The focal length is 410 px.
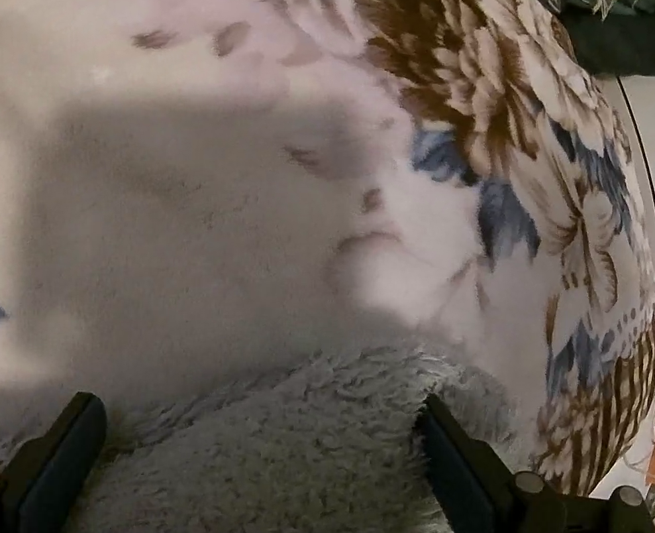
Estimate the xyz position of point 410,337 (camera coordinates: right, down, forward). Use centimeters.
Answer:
(3.4, 2.8, 15.8)

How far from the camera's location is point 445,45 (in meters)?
0.19

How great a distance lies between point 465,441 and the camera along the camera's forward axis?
0.311 ft

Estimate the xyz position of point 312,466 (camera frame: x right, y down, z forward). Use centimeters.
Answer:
(-0.3, 5.6, 10.3)

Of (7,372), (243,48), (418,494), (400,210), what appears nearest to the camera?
(7,372)

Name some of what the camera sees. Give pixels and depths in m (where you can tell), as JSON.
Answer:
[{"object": "dark green fringed cushion", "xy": [628, 5]}, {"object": "floral blanket", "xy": [131, 30], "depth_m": 0.112}, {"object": "grey fluffy pants", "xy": [250, 508], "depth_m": 0.092}]

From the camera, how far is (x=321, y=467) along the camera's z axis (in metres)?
0.10

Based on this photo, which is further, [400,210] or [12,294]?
[400,210]

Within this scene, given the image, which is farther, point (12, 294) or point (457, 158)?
point (457, 158)

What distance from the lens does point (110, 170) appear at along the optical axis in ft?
0.35

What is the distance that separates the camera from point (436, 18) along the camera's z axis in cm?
18.7

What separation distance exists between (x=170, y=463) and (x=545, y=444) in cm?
21.8

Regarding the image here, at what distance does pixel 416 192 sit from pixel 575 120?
7.96 inches

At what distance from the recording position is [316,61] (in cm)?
14.6

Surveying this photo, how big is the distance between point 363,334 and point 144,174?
9.3 centimetres

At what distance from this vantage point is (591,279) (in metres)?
0.24

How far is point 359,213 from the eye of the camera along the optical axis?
0.486 ft

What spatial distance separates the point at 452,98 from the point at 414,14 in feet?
0.16
